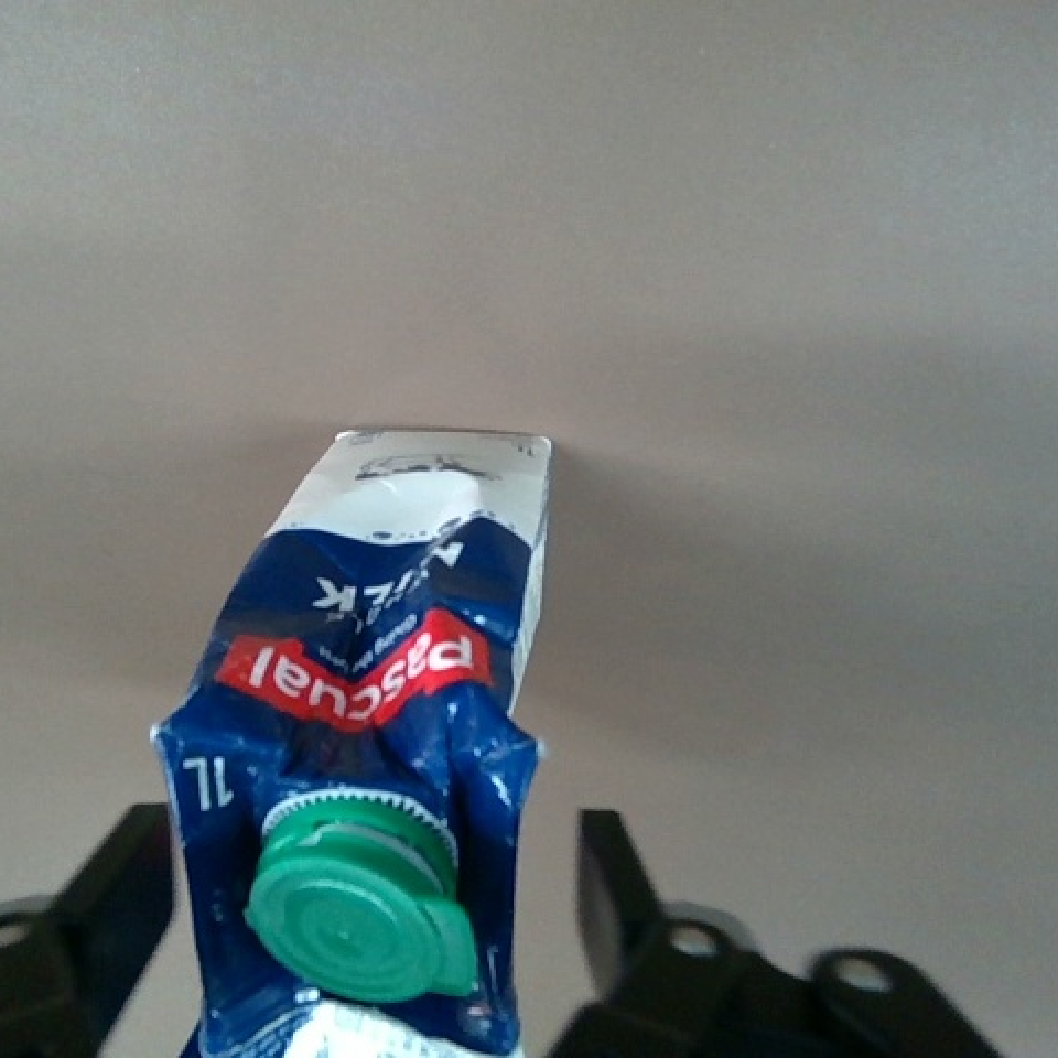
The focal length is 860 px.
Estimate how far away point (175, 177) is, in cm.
27.1
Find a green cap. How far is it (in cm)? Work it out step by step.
Location: (353, 909)
Opposite edges: (247, 912), (453, 891)
Apparent size = √((453 - 247)² + (912 - 891)²) = 207 px
Physical size ≈ 3.1 cm
Distance = focal length × physical size / apparent size = 860 × 3.1 / 207 = 12.9 cm
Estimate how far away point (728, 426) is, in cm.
28.2
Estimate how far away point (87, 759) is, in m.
0.357
